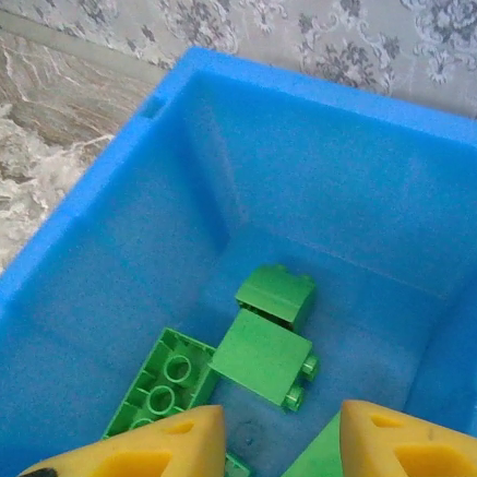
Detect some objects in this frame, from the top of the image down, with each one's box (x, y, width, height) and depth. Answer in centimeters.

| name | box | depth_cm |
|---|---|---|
| green toy brick | [236, 265, 79, 66] | 20.8 |
| green toy brick | [210, 309, 108, 101] | 19.2 |
| green toy brick | [104, 329, 114, 109] | 20.6 |

